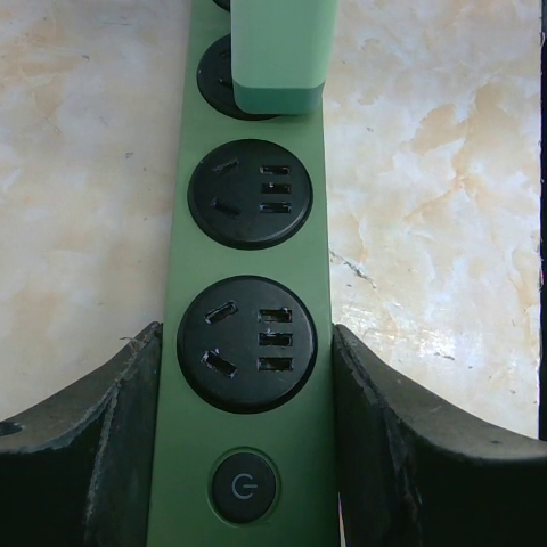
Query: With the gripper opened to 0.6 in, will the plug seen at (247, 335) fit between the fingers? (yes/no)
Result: no
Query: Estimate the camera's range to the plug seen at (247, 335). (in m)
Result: around 0.128 m
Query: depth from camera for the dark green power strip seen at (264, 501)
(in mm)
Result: around 113 mm
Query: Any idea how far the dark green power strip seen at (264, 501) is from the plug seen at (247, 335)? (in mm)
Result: around 40 mm
